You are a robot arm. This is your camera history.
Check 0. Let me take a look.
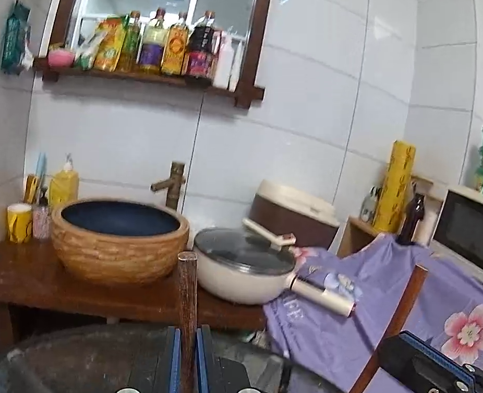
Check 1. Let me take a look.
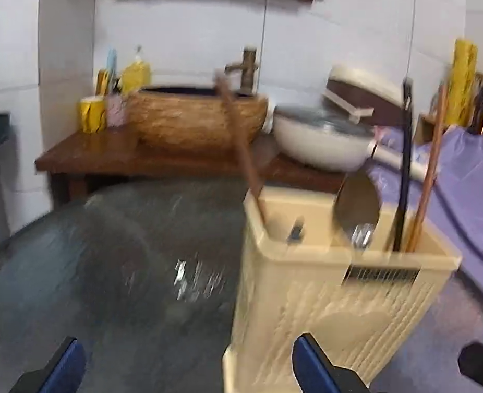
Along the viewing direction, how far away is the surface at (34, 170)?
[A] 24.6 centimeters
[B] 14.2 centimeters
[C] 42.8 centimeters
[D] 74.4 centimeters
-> D
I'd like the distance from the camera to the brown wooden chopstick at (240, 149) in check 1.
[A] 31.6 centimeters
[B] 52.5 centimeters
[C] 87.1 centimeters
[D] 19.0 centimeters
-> D
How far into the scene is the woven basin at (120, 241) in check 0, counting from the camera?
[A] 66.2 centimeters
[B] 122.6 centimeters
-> A
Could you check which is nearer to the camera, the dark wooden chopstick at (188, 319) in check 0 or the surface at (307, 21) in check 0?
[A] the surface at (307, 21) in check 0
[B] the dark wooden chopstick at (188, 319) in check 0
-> B
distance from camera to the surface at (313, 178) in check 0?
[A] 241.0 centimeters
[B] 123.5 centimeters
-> B
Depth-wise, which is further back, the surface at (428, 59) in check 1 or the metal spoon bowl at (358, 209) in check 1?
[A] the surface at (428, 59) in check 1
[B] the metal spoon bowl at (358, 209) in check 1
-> A
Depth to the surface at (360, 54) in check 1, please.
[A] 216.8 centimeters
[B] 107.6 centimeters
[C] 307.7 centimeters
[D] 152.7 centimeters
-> B
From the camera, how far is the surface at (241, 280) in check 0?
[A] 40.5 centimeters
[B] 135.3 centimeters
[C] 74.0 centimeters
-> C
